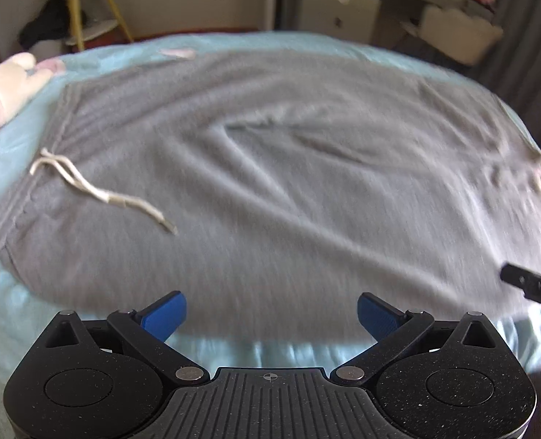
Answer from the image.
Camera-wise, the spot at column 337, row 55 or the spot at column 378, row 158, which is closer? spot at column 378, row 158
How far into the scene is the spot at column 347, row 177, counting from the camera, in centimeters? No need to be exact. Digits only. 31
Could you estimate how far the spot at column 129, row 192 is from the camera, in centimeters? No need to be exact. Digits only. 27
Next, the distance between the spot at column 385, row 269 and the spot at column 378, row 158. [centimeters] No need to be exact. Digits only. 15
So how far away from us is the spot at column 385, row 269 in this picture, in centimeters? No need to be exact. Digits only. 25
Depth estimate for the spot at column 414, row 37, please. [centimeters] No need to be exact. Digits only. 107
